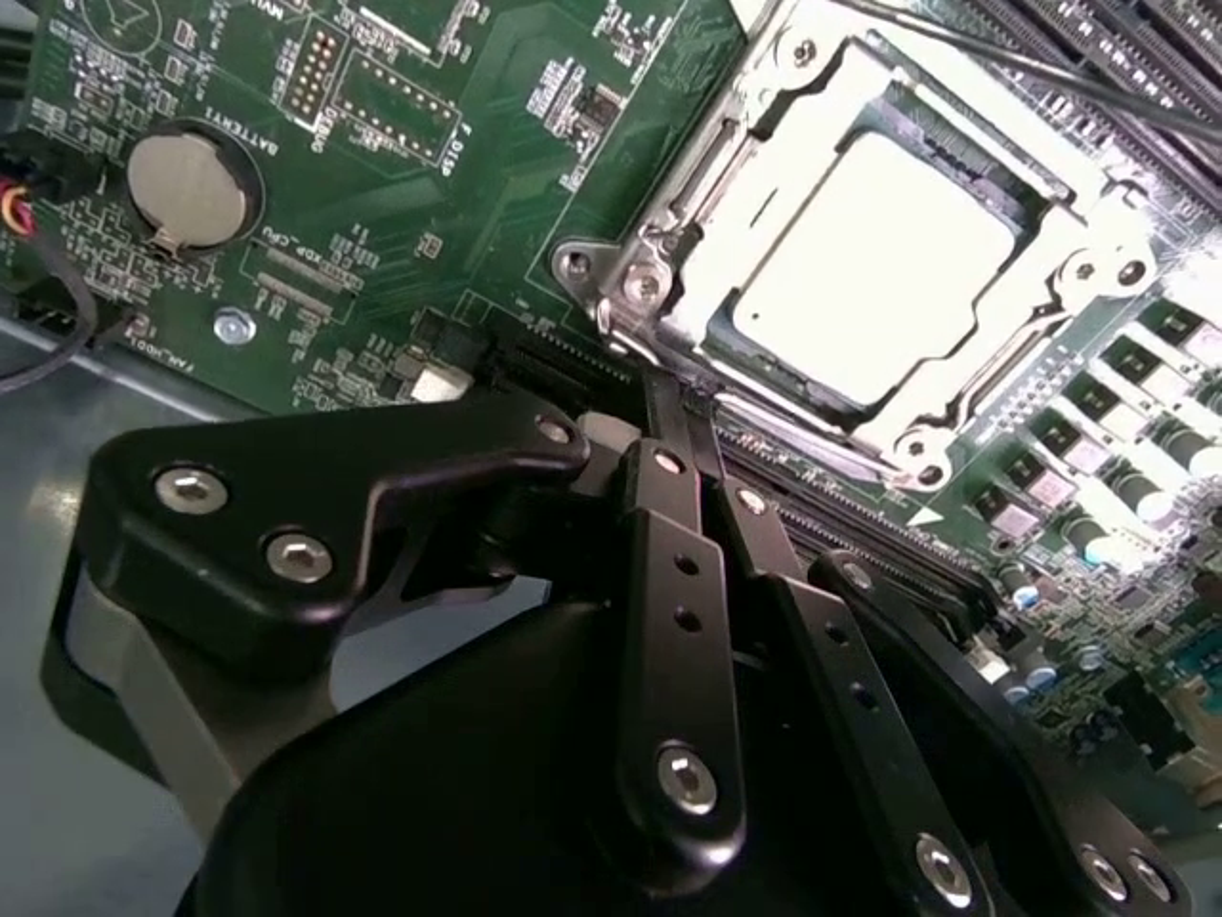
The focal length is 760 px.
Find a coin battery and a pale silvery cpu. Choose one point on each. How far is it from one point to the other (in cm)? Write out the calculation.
Coin battery: pixel (188, 188), depth ≈ 13.1 cm
Pale silvery cpu: pixel (869, 268), depth ≈ 14.0 cm
Gap in the image plane ≈ 12.3 cm
Depth gap = 14.0 − 13.1 = 0.9 cm
Distance = √(gap in the image plane² + depth gap²) = √(12.3² + 0.9²) = 12.3 cm
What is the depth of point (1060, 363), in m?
0.159
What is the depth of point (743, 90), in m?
0.125
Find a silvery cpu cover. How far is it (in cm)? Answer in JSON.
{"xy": [1070, 287], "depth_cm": 14.4}
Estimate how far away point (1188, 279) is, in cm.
15.0
